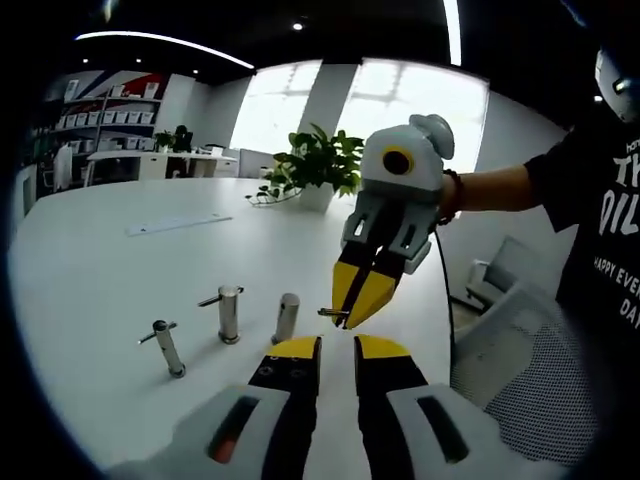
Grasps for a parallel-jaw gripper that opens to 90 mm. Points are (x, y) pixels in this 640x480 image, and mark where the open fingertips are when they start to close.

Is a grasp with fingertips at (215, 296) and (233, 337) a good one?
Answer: Yes

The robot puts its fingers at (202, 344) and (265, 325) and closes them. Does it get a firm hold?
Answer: No

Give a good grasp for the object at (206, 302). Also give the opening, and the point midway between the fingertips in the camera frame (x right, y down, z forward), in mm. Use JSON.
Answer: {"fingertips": [[189, 323], [254, 307]], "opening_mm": 74, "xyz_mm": [-107, 71, 180]}

